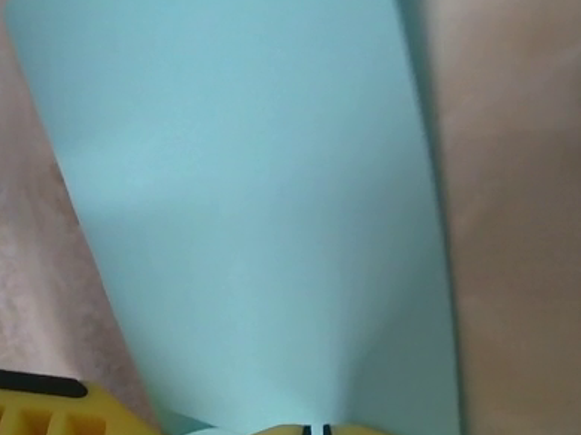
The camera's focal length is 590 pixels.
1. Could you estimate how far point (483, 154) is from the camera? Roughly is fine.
3 in
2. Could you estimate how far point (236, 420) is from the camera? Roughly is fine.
5 in
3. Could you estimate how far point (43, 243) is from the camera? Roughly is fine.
8 in
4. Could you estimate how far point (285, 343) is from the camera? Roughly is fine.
4 in
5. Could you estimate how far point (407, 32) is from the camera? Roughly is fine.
3 in
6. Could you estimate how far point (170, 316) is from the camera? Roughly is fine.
5 in
